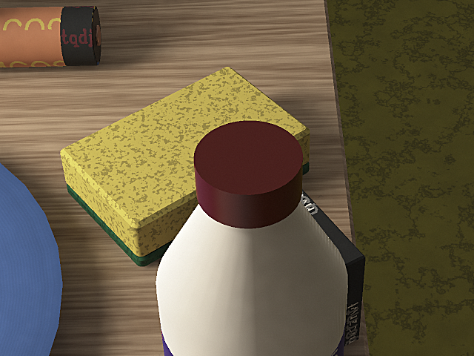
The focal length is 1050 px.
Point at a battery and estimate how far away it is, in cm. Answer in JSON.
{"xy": [49, 36], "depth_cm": 56.9}
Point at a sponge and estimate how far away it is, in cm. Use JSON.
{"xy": [157, 162], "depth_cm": 49.1}
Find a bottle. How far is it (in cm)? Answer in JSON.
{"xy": [251, 256], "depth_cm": 29.2}
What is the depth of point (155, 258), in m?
0.483
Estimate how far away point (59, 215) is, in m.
0.509
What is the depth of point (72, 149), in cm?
50.0
